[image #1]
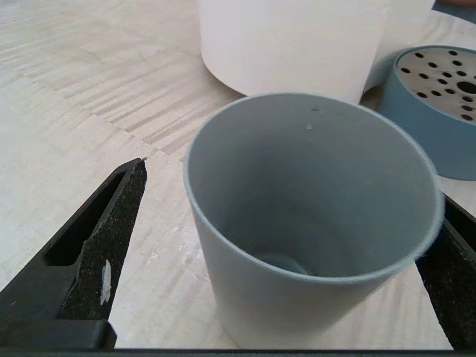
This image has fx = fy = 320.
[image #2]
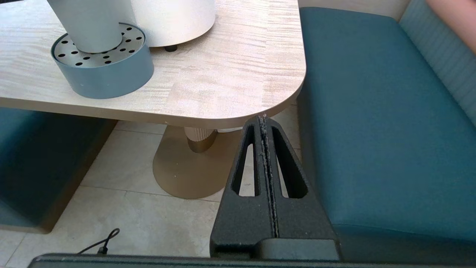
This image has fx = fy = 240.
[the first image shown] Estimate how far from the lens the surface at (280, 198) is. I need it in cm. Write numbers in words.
sixteen centimetres
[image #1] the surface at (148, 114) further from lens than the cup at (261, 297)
yes
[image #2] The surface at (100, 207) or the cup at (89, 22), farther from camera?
the surface at (100, 207)
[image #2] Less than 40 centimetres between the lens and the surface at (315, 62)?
no
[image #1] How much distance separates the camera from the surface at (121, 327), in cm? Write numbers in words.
seventeen centimetres
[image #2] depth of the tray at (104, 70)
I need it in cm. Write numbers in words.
twenty-nine centimetres
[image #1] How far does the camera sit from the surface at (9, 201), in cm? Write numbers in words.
twenty-two centimetres
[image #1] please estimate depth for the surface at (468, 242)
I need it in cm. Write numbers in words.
nine centimetres
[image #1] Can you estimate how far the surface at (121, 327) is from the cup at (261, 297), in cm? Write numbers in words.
eleven centimetres
